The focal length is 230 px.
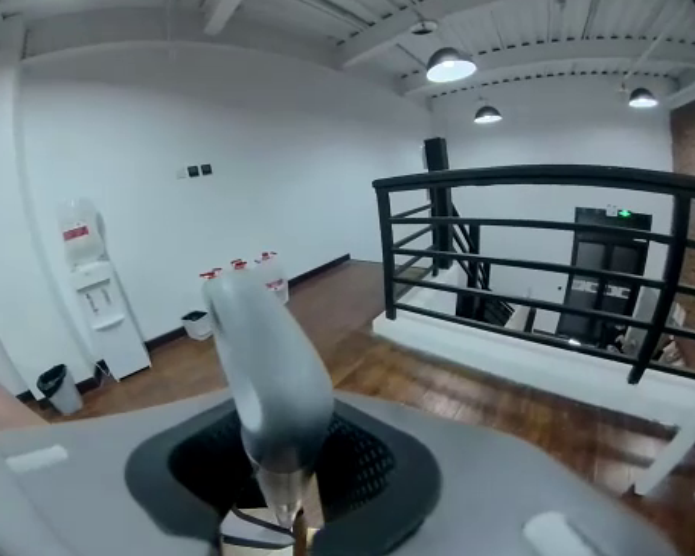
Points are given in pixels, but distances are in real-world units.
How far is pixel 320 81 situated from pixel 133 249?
2835mm

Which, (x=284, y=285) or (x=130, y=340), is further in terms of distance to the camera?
(x=284, y=285)

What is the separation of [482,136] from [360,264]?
4.572 meters

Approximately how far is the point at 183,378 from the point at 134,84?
229.2 cm

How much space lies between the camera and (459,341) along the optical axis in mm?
1277

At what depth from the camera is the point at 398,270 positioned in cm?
154.0

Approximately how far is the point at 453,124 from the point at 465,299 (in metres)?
4.205

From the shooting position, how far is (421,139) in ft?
15.236

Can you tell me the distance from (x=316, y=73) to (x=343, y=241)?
2.198 meters

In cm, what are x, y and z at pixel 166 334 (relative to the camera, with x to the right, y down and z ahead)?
(-150.6, 50.5, 154.7)

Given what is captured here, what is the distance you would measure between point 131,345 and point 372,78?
15.300ft

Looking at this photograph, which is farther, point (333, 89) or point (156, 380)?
point (333, 89)

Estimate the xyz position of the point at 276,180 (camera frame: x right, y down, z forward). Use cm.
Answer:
(-69.5, -101.0, 217.0)

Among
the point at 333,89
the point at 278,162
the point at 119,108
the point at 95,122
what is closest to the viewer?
the point at 95,122

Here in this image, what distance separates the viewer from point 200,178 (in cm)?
158.1

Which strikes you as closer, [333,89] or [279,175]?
[279,175]

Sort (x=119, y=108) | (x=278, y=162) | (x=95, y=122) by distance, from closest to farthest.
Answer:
(x=95, y=122)
(x=119, y=108)
(x=278, y=162)

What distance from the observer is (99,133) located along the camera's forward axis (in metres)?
0.870

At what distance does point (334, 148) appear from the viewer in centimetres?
271.2

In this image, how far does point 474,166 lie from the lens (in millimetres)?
5024

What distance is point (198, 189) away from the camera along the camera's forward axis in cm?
159.0

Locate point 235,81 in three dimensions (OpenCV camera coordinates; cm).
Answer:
(-94.7, -187.8, 158.6)

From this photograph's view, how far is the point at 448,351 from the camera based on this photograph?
129.2cm
